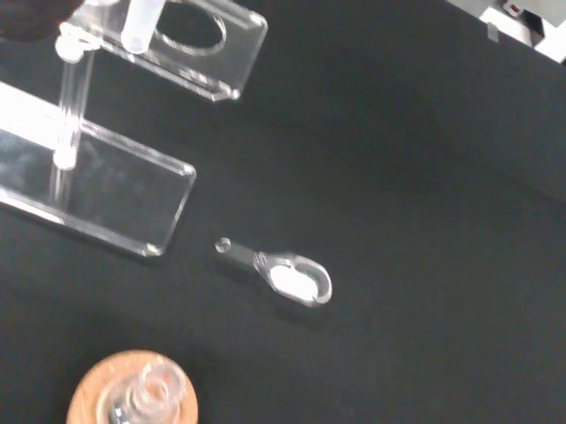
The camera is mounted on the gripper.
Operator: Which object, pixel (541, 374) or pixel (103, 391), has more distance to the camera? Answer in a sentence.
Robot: Pixel (541, 374) is further.
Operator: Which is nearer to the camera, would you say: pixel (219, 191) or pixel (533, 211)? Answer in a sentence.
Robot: Pixel (219, 191) is closer.
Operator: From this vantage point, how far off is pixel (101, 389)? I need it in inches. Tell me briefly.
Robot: Roughly 13.3 inches from the viewpoint.
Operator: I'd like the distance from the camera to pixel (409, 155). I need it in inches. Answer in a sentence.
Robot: The camera is 24.6 inches from pixel (409, 155).
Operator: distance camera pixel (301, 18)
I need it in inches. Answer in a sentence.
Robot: The depth is 26.5 inches.
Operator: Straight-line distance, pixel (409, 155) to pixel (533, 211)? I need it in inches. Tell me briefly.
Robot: ~7.0 inches
